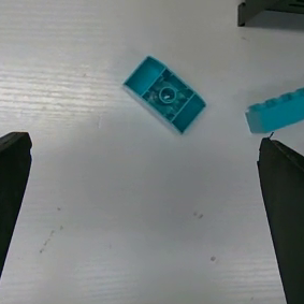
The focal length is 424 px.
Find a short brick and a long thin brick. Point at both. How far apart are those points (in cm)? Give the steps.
Short brick: pixel (165, 95), depth ~ 33.0 cm
Long thin brick: pixel (288, 109), depth ~ 35.1 cm
Gap in the image plane ~ 10.3 cm
Depth gap = 35.1 - 33.0 = 2.1 cm
Straight-line distance = sqrt(gap in the image plane**2 + depth gap**2) = sqrt(10.3**2 + 2.1**2) = 10.5 cm
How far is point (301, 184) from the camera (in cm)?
10.4
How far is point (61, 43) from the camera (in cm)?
35.5
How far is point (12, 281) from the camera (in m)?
0.341
